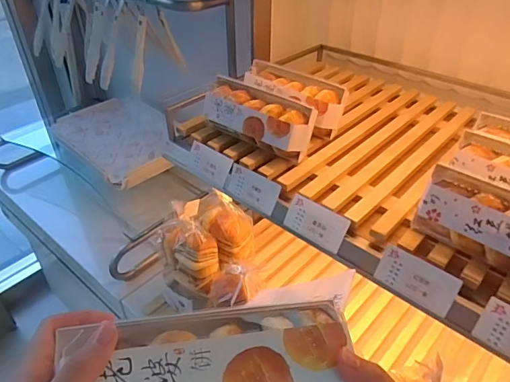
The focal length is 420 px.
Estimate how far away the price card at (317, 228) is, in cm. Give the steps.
Edge pixels: (287, 209), (344, 238)
Real size ≈ 8.5 cm
Size in the image = √((344 − 287)² + (238 − 209)²) = 64 px
Depth = focal length × real size / size in the image = 420 × 8.5 / 64 = 55.8 cm
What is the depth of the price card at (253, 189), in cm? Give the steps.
Edge pixels: (227, 177), (277, 202)
Real size ≈ 8.2 cm
Size in the image = √((277 − 227)² + (202 − 177)²) = 56 px
Depth = focal length × real size / size in the image = 420 × 8.2 / 56 = 61.5 cm
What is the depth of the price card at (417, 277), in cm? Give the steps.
Edge pixels: (380, 260), (454, 301)
Real size ≈ 9.9 cm
Size in the image = √((454 − 380)² + (301 − 260)²) = 85 px
Depth = focal length × real size / size in the image = 420 × 9.9 / 85 = 48.9 cm
